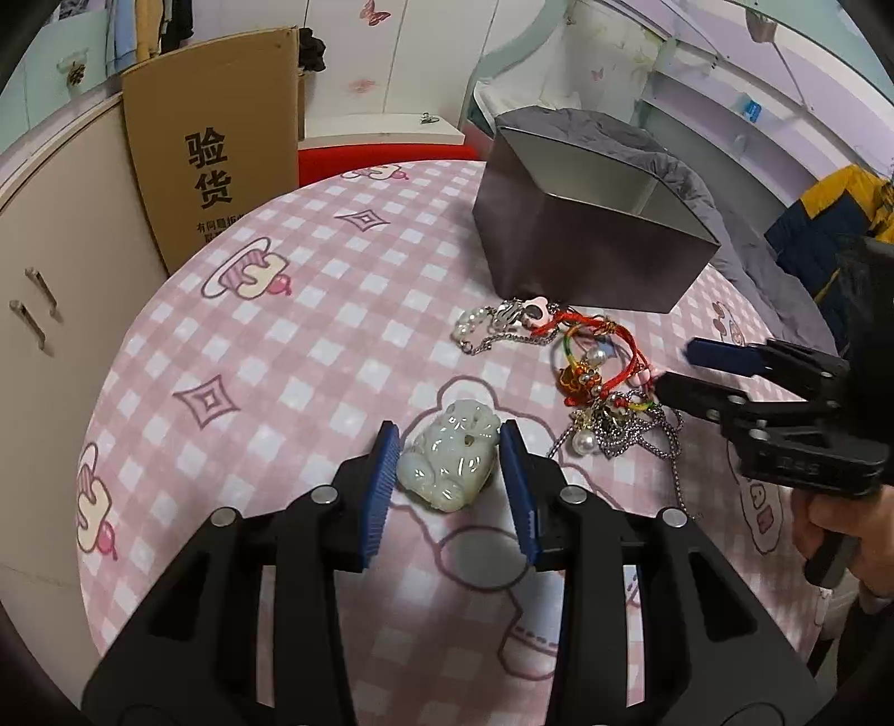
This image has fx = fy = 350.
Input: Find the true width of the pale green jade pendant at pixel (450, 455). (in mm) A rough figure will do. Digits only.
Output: 31
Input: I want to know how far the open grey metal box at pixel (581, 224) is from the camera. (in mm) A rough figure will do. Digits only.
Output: 147
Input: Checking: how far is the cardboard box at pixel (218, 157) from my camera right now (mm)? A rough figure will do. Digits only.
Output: 597
